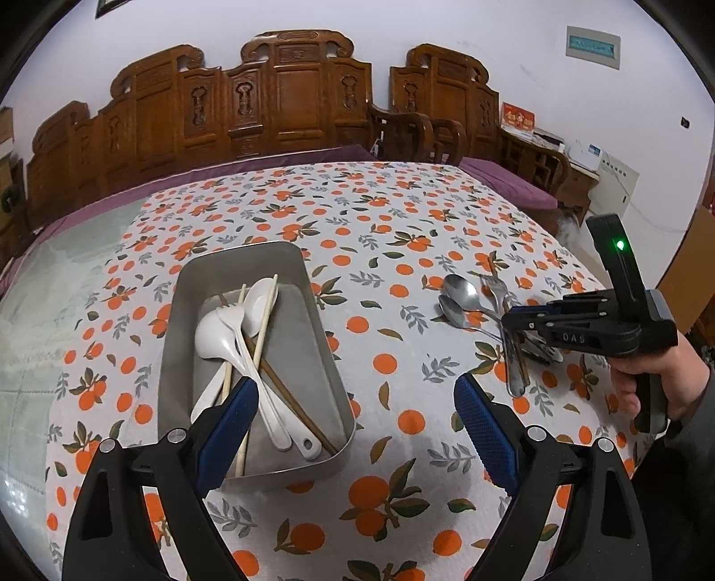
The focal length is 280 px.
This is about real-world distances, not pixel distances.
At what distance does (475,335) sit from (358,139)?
1.20 meters

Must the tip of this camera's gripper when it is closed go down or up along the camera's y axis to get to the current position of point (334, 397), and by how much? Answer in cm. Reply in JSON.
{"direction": "down", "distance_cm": 3.8}

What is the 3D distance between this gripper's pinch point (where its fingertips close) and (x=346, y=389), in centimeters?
8.9

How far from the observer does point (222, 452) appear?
2.89 inches

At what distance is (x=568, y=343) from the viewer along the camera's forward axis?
6.41 inches

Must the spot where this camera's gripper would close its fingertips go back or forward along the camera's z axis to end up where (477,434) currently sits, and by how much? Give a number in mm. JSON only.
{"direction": "back", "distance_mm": 41}

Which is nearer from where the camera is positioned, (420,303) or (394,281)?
(420,303)

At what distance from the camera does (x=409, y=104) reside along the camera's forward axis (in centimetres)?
110.2

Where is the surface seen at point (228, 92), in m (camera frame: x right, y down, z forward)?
(-0.577, -0.949, 0.854)

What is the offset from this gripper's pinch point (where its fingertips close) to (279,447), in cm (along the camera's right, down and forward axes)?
(-5.4, 6.6, 3.9)

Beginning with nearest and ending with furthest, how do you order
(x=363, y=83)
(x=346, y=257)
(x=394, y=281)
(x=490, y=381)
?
(x=490, y=381), (x=394, y=281), (x=346, y=257), (x=363, y=83)

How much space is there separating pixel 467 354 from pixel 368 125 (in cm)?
124.8

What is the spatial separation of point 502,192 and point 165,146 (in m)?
1.47

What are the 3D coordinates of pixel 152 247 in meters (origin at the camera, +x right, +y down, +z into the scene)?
(-0.323, -0.089, 0.340)

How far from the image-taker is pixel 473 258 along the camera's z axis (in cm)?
35.9

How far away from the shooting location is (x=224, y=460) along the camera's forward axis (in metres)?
0.07

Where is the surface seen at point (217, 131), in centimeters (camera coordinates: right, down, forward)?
(-62.4, -77.6, 93.6)

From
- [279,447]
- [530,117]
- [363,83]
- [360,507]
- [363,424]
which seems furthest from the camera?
[530,117]

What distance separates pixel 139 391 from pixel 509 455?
275mm

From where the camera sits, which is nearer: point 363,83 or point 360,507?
point 360,507

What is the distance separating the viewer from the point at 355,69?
0.94m

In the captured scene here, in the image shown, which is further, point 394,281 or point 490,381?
point 394,281

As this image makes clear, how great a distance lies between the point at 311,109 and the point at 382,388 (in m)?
1.26

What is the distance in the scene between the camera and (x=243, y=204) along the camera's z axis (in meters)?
0.44

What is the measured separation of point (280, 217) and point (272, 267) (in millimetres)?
170

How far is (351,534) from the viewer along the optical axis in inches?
5.22

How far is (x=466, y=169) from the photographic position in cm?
99.1
